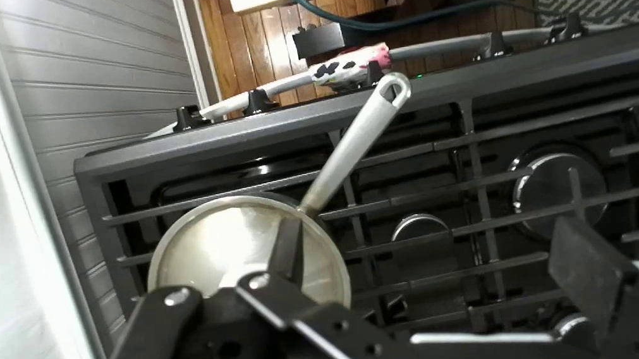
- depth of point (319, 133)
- 52 centimeters
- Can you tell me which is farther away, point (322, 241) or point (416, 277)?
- point (416, 277)
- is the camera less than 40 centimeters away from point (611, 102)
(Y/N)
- N
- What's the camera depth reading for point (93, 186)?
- 55 centimeters
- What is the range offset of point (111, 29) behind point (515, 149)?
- 36 centimeters
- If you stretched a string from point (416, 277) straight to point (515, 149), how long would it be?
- 19 centimeters
